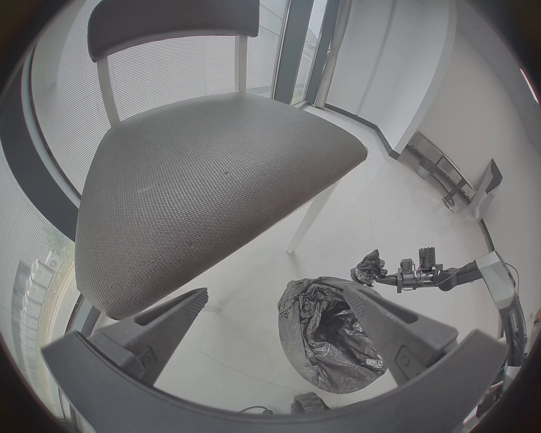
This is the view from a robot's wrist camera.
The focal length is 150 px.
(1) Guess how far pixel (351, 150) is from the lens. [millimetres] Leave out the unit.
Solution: 178
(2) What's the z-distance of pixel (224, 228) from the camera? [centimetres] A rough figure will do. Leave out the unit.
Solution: 9
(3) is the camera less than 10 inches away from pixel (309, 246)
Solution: no
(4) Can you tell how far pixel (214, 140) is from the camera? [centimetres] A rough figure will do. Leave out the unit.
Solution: 13
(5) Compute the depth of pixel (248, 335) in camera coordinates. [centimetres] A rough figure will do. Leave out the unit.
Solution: 37
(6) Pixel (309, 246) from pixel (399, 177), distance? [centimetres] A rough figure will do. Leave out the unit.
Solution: 136
